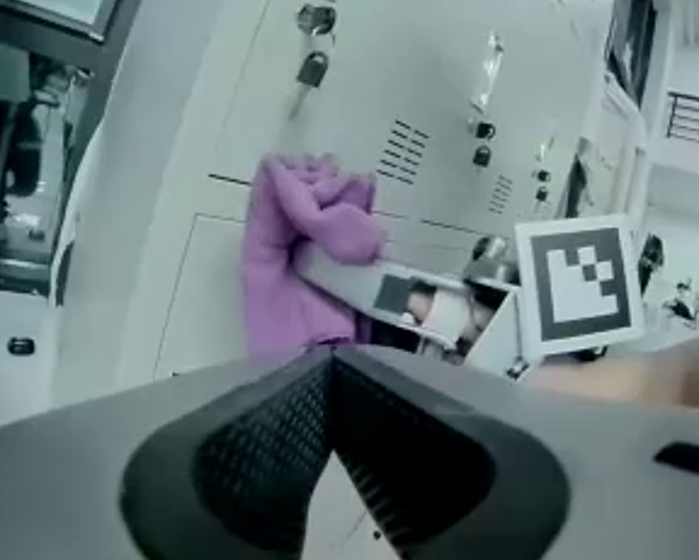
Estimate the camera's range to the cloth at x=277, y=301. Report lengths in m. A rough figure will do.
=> 0.22 meters
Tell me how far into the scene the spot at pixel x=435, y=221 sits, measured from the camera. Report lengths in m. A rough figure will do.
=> 0.49 meters
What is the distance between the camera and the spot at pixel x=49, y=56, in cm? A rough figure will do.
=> 58 centimeters
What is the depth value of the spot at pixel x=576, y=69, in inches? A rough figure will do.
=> 26 inches
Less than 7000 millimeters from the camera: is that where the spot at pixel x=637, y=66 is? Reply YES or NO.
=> YES
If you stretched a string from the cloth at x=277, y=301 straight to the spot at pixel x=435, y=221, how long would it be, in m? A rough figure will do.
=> 0.32 meters
